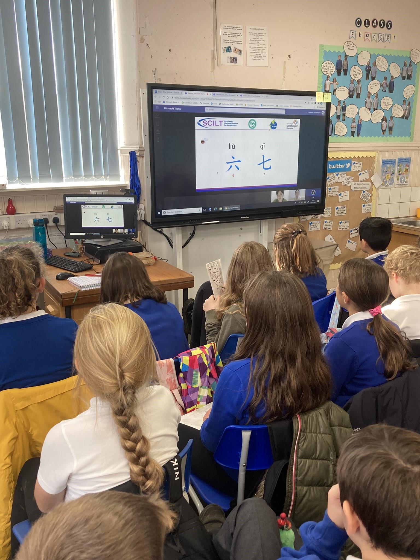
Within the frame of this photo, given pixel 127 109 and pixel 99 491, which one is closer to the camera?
pixel 99 491

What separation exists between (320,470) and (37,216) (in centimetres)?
260

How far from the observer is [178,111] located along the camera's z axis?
10.5 feet

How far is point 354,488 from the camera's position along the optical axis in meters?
0.76

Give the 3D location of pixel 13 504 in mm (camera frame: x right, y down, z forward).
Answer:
(-504, 575, 1146)

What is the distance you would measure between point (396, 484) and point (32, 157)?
301 centimetres

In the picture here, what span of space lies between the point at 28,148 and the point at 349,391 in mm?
2560

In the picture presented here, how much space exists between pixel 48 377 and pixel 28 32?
2.40 meters

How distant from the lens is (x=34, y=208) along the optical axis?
3.09m

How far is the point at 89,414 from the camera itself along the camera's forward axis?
1.04m

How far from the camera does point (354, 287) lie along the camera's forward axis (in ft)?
5.54

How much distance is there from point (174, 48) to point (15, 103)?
120 cm

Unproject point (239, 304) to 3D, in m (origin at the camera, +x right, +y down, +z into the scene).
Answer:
(0.13, 0.11, 2.03)

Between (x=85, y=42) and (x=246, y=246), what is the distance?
6.34 feet

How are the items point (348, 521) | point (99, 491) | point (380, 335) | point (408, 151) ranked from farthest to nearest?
1. point (408, 151)
2. point (380, 335)
3. point (99, 491)
4. point (348, 521)

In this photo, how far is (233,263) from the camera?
2195 mm

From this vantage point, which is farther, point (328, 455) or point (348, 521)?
point (328, 455)

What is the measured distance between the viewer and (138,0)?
3.06 m

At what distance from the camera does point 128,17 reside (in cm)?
302

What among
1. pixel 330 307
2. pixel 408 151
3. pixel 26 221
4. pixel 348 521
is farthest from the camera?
pixel 408 151

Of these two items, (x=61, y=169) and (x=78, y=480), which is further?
(x=61, y=169)

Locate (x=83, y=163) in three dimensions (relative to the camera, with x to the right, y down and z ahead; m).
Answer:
(-0.91, -0.84, 3.22)

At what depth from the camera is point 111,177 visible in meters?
3.34
